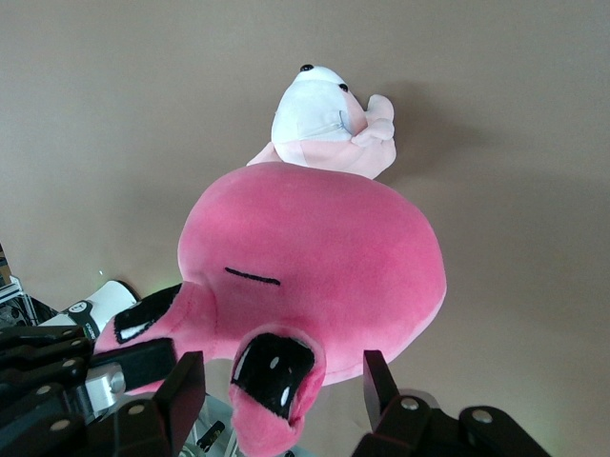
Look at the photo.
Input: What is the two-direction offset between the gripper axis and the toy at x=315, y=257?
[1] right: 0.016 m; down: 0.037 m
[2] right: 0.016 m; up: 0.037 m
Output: 2
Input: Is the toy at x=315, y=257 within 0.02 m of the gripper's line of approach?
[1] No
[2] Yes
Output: 1
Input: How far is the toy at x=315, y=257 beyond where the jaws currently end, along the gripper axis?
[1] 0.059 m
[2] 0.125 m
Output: 1
